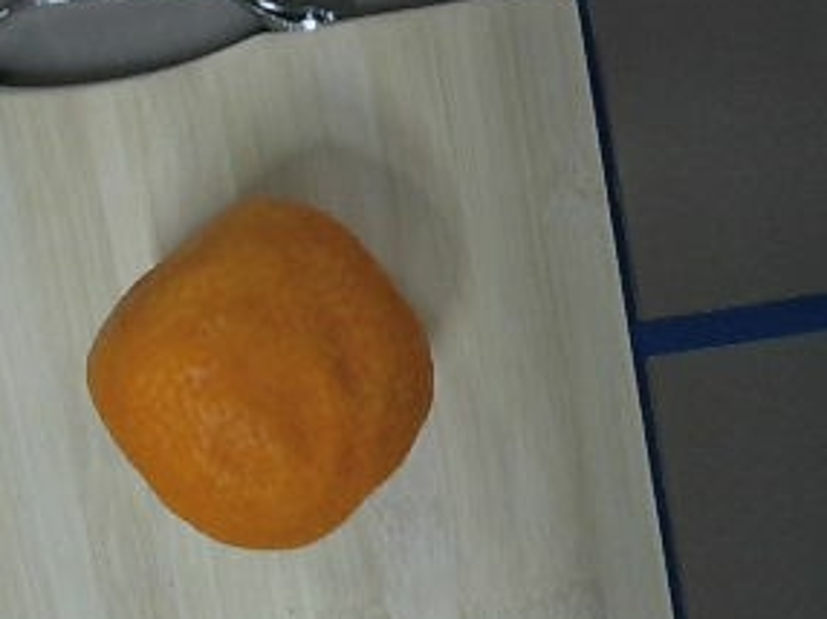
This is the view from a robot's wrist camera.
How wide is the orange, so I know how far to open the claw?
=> It measures about 0.066 m.
